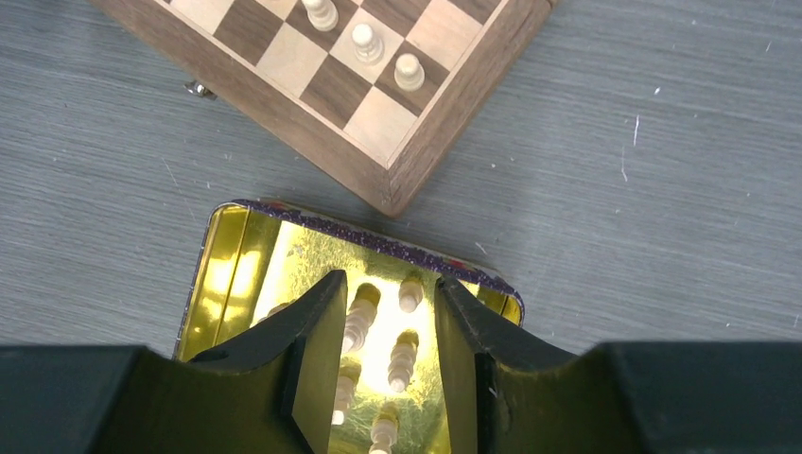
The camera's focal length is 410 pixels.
Check the distance from my fingertips to the tray at pixel 227,274. No need to be exact. -> about 15 centimeters
